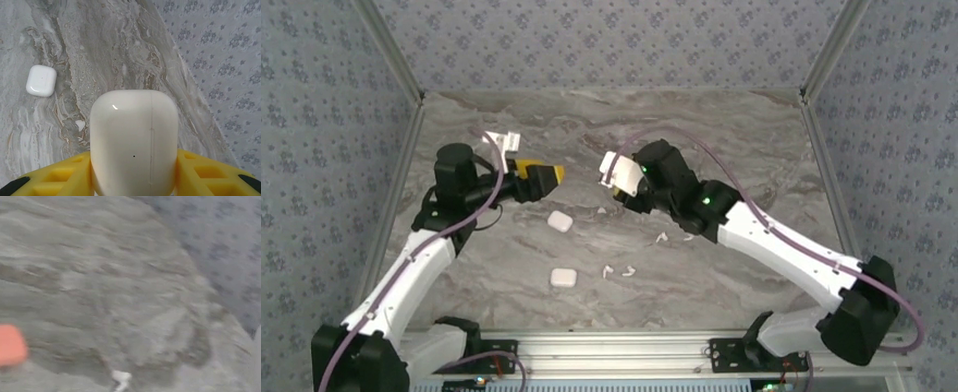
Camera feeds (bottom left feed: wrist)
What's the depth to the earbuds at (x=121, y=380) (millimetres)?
478

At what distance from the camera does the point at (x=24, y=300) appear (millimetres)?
464

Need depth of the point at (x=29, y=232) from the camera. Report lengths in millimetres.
550

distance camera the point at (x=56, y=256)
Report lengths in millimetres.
554

